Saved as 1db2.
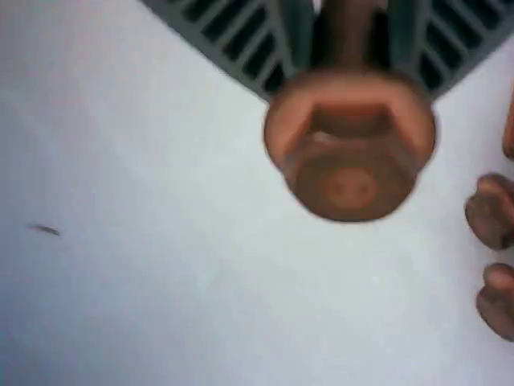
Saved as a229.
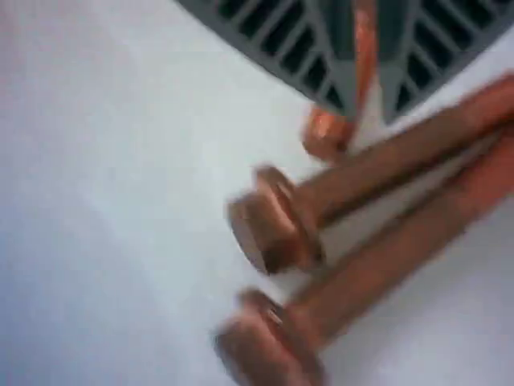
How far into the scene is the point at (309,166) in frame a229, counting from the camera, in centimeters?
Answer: The camera's distance to the point at (309,166) in frame a229 comes out to 17.9 cm.
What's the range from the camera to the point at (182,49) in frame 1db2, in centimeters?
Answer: The camera's distance to the point at (182,49) in frame 1db2 comes out to 20.4 cm.
